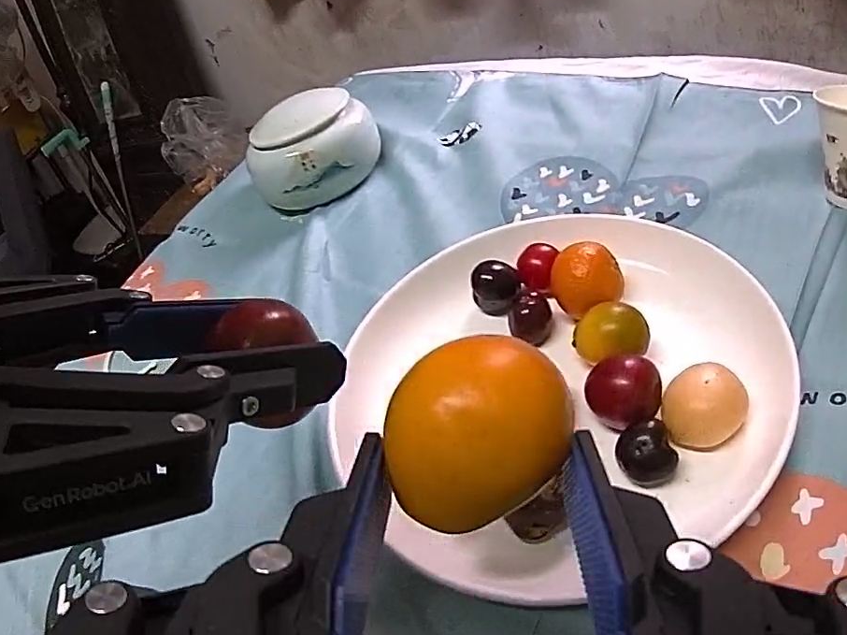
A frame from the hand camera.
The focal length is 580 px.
**If a crop mistakenly cut the part of the white plate at pixel [704, 306] out of the photo, which half was kept, left or right?**
Left

**If this photo were printed on thin paper and viewed from the printed side, on which side would the white plate at pixel [704, 306] be: left or right?**
Right

**To turn away from the red fruit at pixel [621, 391], should the wrist camera pan left or right?**
Left

**If I put my fingers on the right side of the red fruit at pixel [621, 391], from the camera's view, are they between the red fruit at pixel [621, 391] and the orange fruit at pixel [480, 411]?**
No

